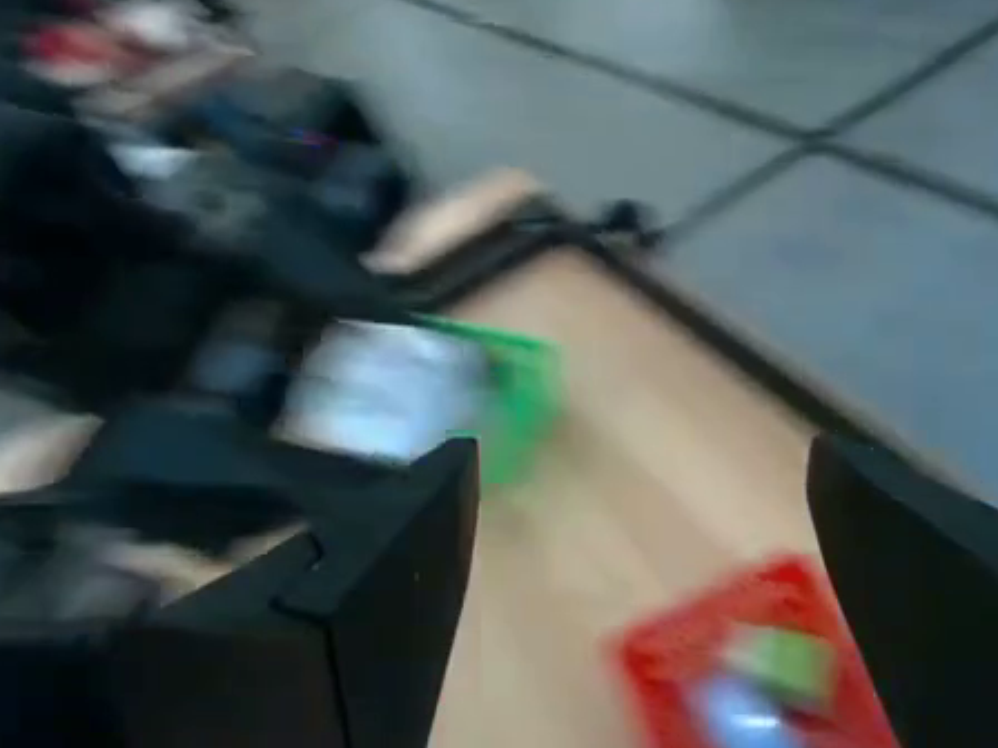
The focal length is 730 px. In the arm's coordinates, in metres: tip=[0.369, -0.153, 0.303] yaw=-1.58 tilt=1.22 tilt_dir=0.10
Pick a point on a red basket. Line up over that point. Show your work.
Red basket: at (778, 595)
Where the gripper would land: below the picture
Error right in the picture ≈ 0.015 m
Error up in the picture ≈ 0.127 m
Picture right, in the arm's axes = (cos(yaw), sin(yaw)) = (cos(-1.58), sin(-1.58)) = (-0.009, -1.000)
Picture up, in the arm's axes = (-sin(yaw), cos(yaw)) = (1.000, -0.009)
Move = error right × picture right + error up × picture up = 0.015 × (-0.009, -1.000) + 0.127 × (1.000, -0.009) = (0.127, -0.016) m
New position = tip + move = (0.369, -0.153) + (0.127, -0.016) = (0.496, -0.169) m
Distance to move = √(0.127² + (-0.016)²) = 0.128 m
Lined up already (within 0.02 m)? 0.128 ≥ 0.02, so no
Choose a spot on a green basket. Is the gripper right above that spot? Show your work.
Green basket: at (526, 359)
Where the gripper would land: below the picture
Error right in the picture ≈ -0.134 m
Error up in the picture ≈ 0.337 m
Picture right, in the arm's axes = (cos(yaw), sin(yaw)) = (cos(-1.58), sin(-1.58)) = (-0.009, -1.000)
Picture up, in the arm's axes = (-sin(yaw), cos(yaw)) = (1.000, -0.009)
Move = error right × picture right + error up × picture up = -0.134 × (-0.009, -1.000) + 0.337 × (1.000, -0.009) = (0.338, 0.131) m
New position = tip + move = (0.369, -0.153) + (0.338, 0.131) = (0.707, -0.022) m
Distance to move = √(0.338² + 0.131²) = 0.362 m
Lined up (within 0.02 m)? 0.362 ≥ 0.02, so no
